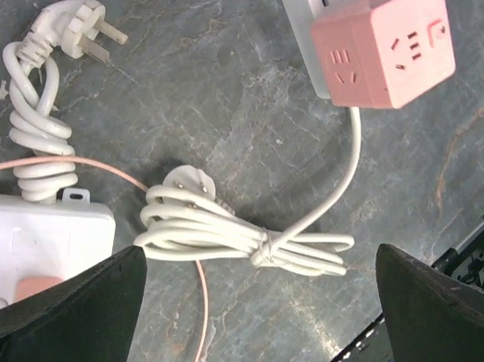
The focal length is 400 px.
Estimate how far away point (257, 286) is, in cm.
33.8
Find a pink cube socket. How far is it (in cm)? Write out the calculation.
Pixel: (381, 40)
Edges: (322, 69), (450, 33)
Apparent size = sqrt((450 - 322)^2 + (69 - 33)^2) = 133 px
Physical size ≈ 8.0 cm
Distance = focal length * physical size / apparent size = 400 * 8.0 / 133 = 24.1 cm
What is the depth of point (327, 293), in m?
0.38
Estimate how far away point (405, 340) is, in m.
0.12
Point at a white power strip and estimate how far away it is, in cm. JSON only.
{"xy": [24, 239], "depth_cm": 21.9}
